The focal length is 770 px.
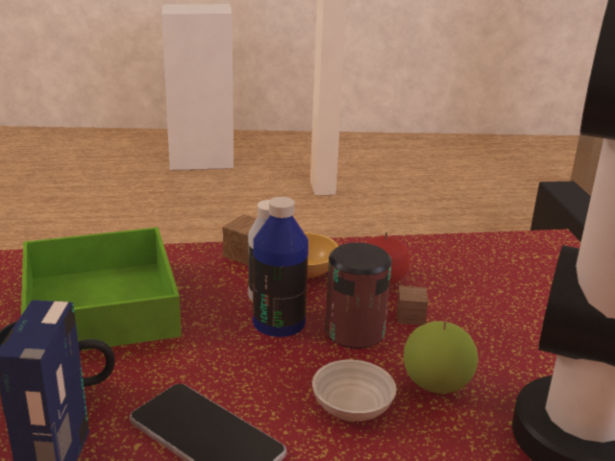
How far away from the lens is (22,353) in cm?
64.0

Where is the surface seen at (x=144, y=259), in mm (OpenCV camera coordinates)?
(-230, 41, 1083)

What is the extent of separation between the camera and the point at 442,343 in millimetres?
832

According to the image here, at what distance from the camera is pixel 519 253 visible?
116.5 cm

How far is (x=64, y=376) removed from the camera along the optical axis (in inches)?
27.59

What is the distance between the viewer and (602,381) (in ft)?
2.387

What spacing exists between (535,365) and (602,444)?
17.2 centimetres

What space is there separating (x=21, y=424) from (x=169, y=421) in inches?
6.61

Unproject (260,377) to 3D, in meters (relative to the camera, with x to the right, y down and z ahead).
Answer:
(-0.053, 0.168, 0.878)

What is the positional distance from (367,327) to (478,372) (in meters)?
0.136

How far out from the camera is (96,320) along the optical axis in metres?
0.897

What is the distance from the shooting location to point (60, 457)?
2.294ft

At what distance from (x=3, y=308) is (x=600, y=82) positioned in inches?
30.19

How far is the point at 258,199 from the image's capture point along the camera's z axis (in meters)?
2.895

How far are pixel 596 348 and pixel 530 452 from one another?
5.48 inches

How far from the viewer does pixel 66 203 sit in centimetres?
281.1

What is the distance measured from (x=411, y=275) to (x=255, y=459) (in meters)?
0.427

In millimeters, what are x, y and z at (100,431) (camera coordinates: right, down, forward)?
(-214, 208, 789)
